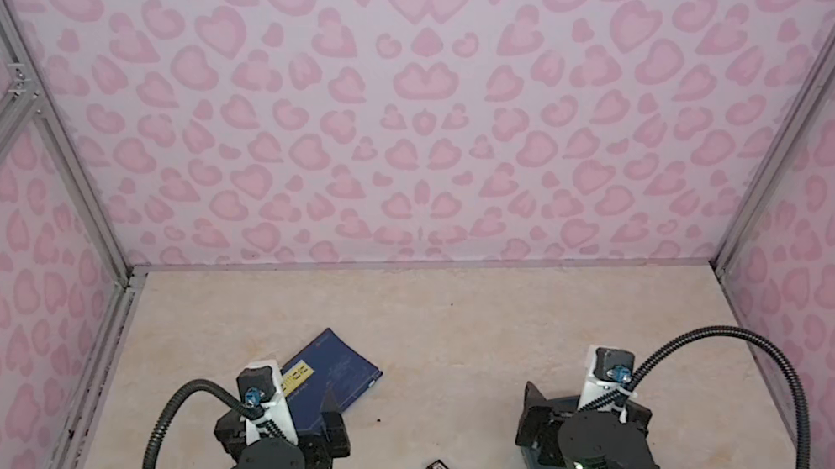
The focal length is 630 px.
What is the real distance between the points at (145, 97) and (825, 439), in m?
1.21
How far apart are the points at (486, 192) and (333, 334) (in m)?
0.38
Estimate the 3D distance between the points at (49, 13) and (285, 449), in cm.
75.4
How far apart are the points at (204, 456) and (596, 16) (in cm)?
88.0
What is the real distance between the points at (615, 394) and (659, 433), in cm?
46.8
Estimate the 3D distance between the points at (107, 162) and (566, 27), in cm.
78.2
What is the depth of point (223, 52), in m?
0.95
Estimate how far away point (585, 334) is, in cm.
112.8
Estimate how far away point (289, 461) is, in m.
0.56
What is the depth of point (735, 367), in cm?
107.8
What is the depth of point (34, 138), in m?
0.99
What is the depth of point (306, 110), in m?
1.02
